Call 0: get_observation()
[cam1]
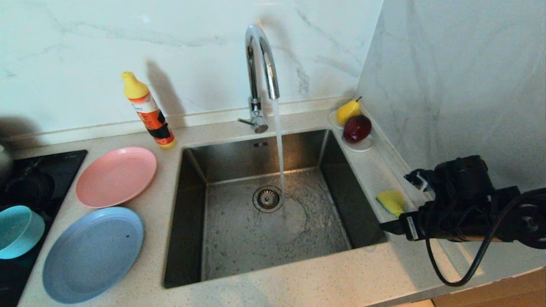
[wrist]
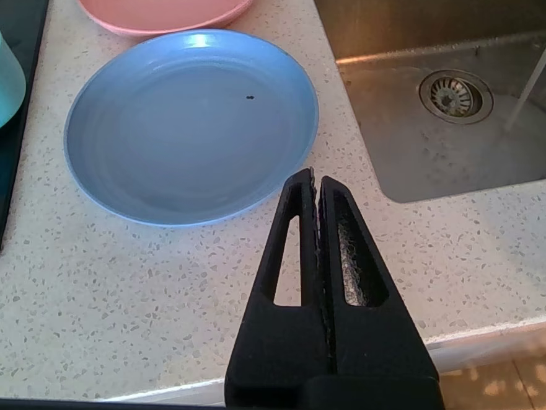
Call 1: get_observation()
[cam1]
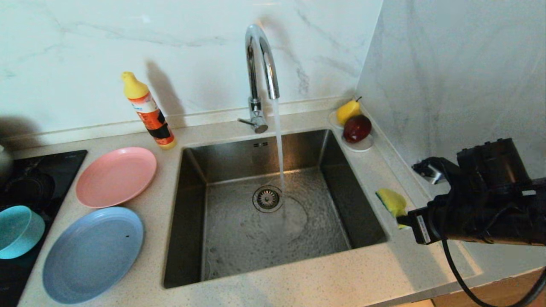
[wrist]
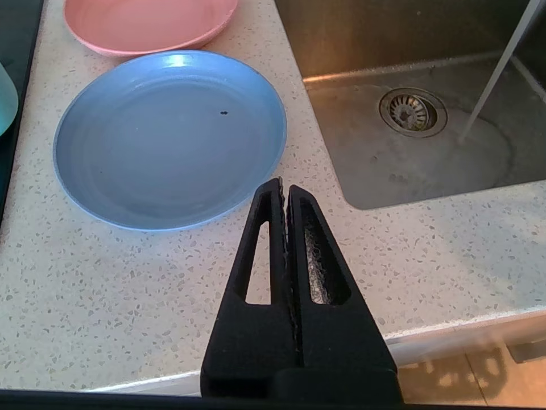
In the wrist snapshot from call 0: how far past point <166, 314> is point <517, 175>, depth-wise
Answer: 30.7 cm.
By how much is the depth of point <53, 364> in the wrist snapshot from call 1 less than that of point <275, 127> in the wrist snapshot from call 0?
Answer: 9.7 cm.
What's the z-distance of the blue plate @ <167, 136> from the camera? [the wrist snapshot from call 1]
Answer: 34.1 cm.
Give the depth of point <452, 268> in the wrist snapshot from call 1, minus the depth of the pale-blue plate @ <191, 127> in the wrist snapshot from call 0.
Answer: -5.3 cm.
